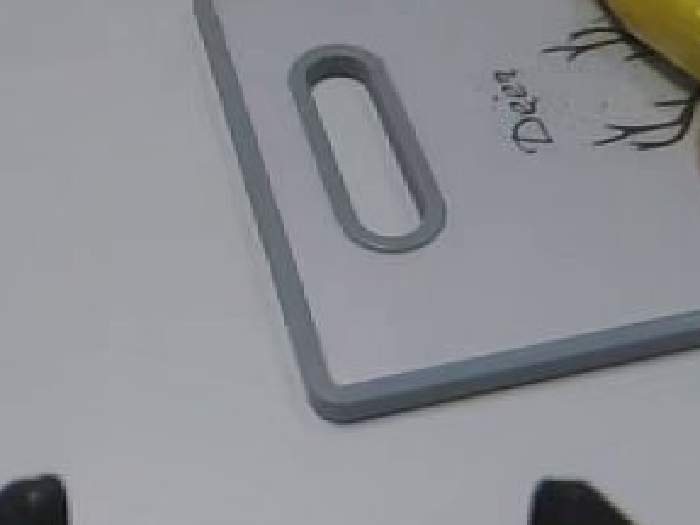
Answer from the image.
> What's the camera's distance to point <438, 198>?
43.9 centimeters
> Compare the depth of point <608, 42> and the board at <555, 363>; which is closer to the camera?
the board at <555, 363>
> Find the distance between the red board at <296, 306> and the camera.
red board not visible
